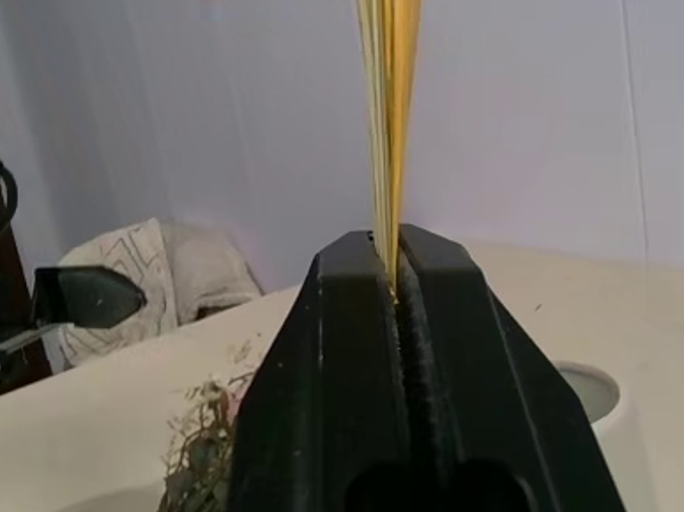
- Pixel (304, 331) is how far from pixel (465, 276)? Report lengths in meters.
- roughly 0.019 m
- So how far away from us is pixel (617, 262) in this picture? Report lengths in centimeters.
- roughly 76.5 cm
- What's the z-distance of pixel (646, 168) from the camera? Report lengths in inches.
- roughly 27.9 in
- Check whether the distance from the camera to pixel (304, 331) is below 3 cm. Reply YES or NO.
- NO
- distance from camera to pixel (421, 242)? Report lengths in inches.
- roughly 3.4 in
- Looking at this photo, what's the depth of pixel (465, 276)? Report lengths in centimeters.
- roughly 7.7 cm
